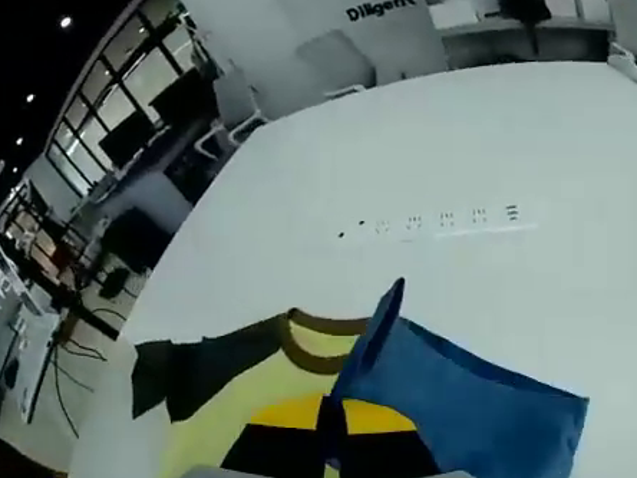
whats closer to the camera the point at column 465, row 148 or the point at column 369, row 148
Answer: point at column 465, row 148
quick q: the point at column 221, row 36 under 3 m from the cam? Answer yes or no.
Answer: Yes.
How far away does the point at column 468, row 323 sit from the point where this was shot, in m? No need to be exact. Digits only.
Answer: 0.25
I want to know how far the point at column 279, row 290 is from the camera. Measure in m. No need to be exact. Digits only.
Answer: 0.40
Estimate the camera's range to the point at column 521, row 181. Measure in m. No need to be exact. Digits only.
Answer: 0.33
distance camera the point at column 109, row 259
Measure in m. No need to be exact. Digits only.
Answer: 3.33
